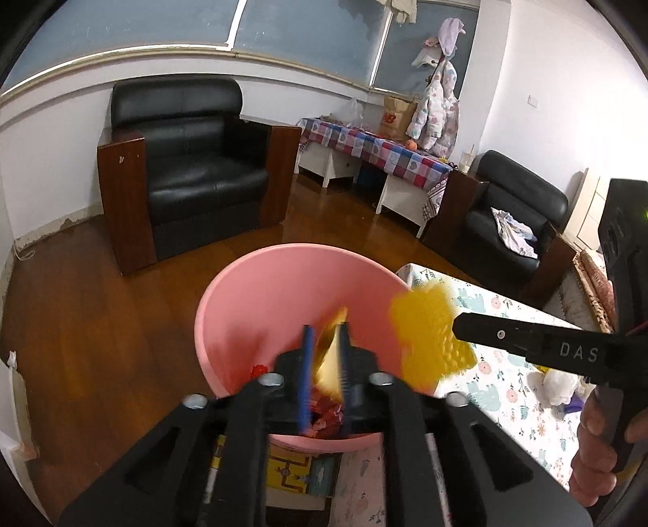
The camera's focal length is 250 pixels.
Input: distance from camera to pixel 457,340?
a. 0.153 meters
b. 0.216 meters
c. 0.304 meters
Output: a. 0.153 meters
Input: distance from camera to pixel 359,119?
a. 1.739 meters
b. 0.395 meters
c. 0.829 meters
Output: a. 1.739 meters
Input: distance from camera to pixel 359,448?
a. 0.131 meters
b. 0.035 meters
c. 0.018 meters
d. 0.068 meters
Output: a. 0.131 meters
Input: distance from camera to pixel 202,193?
a. 0.607 meters
b. 0.865 meters
Output: b. 0.865 meters
Input: distance from camera to pixel 435,102?
a. 0.421 meters
b. 0.623 meters
c. 1.366 meters
d. 0.922 meters
Output: c. 1.366 meters
Input: distance from camera to pixel 189,243?
a. 1.820 meters
b. 0.966 meters
Output: b. 0.966 meters
Input: Let me know the depth of pixel 265,165.
a. 1.037 meters
b. 1.612 meters
Output: a. 1.037 meters
Input: What is the direct line distance between pixel 359,448 and pixel 265,165?
a. 4.636 meters
b. 1.114 meters
c. 2.272 meters
d. 0.546 meters
Output: b. 1.114 meters
